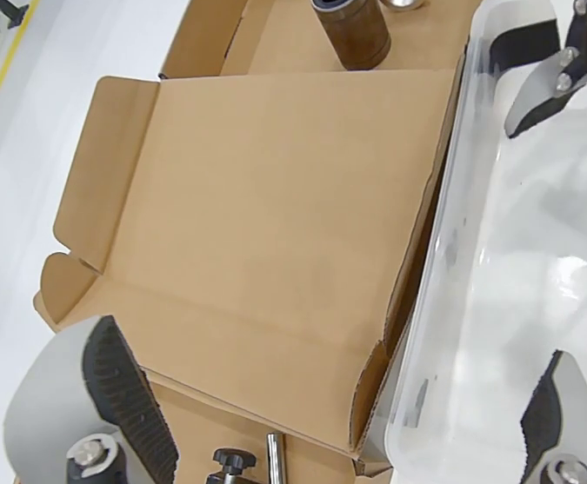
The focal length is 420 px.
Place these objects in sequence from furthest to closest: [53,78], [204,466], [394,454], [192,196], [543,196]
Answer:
1. [53,78]
2. [192,196]
3. [204,466]
4. [543,196]
5. [394,454]

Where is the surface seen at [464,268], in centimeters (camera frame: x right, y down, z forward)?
(12.1, 1.8, 29.0)

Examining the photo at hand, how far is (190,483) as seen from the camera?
0.34m

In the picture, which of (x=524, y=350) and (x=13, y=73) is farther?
(x=13, y=73)

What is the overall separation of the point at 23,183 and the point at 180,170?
6.700 ft

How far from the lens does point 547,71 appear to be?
0.731 ft

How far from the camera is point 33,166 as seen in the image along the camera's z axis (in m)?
2.10

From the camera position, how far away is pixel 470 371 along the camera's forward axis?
277 mm

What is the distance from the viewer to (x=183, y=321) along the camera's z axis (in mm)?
349

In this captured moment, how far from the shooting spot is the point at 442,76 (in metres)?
0.31

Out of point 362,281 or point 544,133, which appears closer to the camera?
point 362,281

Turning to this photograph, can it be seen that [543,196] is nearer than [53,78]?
Yes

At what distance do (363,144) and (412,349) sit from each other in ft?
0.56

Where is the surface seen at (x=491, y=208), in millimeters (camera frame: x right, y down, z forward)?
(150, -26, 316)

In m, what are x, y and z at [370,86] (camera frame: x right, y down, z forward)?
(0.059, -0.116, 0.339)

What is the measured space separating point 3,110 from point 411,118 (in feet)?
8.94

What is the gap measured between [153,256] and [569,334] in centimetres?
34.6

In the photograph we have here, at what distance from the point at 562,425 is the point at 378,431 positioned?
15.5 centimetres

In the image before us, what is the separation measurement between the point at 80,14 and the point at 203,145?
2463mm

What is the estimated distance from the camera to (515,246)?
0.30 metres

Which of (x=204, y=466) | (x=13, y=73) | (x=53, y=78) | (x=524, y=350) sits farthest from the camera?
(x=13, y=73)

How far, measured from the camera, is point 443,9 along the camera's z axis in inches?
16.37

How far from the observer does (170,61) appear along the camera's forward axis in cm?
47.6
